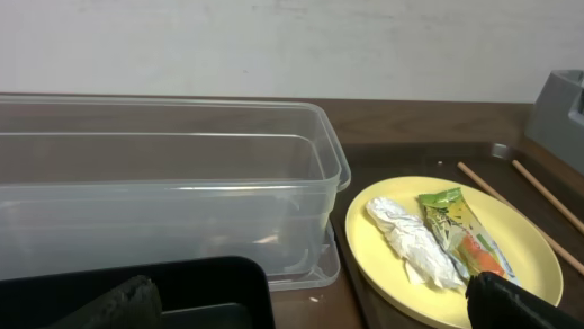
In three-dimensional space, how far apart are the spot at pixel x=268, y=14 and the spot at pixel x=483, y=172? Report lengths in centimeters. 36.8 cm
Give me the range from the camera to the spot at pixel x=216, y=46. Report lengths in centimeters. 55.0 cm
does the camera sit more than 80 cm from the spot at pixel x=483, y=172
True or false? false
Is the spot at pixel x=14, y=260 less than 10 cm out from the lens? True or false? false
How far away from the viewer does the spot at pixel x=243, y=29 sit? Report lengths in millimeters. 541 mm
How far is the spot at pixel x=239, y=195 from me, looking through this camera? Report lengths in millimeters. 234 mm
